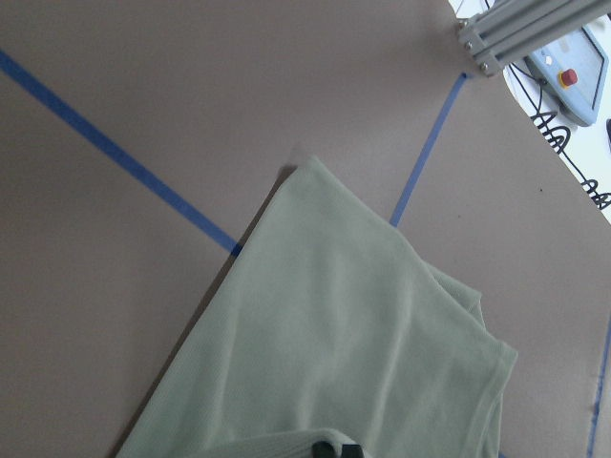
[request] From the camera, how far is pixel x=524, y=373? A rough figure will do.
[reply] 49 centimeters
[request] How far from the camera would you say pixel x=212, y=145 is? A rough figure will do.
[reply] 33 centimeters
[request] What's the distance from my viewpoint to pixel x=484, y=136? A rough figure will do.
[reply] 53 centimeters
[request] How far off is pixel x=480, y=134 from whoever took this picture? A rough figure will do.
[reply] 53 centimeters
